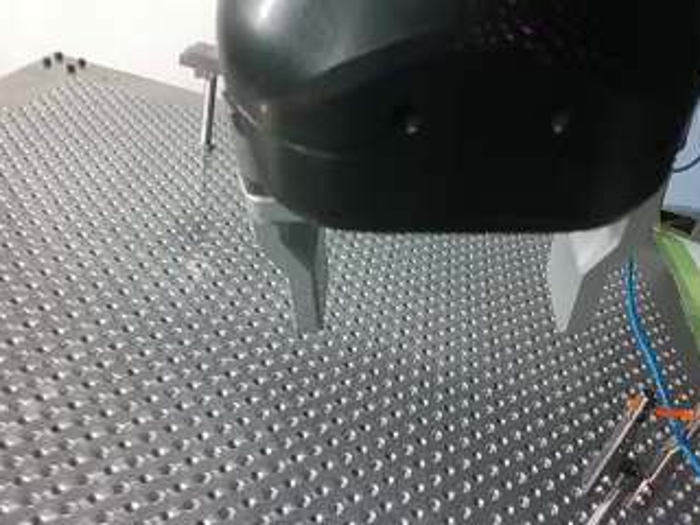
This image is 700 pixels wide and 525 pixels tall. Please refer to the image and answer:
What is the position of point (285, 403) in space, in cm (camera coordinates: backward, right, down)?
(-45.8, -4.4, 9.7)

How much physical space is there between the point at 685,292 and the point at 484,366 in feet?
1.101

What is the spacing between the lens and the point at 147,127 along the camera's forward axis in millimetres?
778

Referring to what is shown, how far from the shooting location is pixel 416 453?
44.3 centimetres

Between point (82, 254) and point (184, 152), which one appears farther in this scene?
point (184, 152)

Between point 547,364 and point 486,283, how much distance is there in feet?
0.396

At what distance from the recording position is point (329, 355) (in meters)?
0.509

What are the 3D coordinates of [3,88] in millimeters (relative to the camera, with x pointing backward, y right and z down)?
(-775, -385, -193)

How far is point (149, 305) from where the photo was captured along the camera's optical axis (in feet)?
1.694

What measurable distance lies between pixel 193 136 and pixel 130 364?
15.44 inches

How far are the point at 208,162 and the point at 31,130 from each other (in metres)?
0.176

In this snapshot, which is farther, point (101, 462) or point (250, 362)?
point (250, 362)

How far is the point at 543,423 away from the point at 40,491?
0.340 m

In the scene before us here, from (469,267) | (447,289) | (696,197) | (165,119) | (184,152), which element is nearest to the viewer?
(447,289)

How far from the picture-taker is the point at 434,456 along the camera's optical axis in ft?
1.470

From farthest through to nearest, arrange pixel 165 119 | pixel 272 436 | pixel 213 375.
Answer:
pixel 165 119, pixel 213 375, pixel 272 436

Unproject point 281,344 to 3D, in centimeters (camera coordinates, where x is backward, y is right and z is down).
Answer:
(-50.9, -5.2, 6.3)

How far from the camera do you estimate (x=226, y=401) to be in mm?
449

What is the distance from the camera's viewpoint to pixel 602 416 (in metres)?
0.515

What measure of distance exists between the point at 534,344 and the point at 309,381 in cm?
21.8

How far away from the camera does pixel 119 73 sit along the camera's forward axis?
2.936 ft

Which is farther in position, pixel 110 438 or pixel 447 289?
pixel 447 289

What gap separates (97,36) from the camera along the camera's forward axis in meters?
1.390
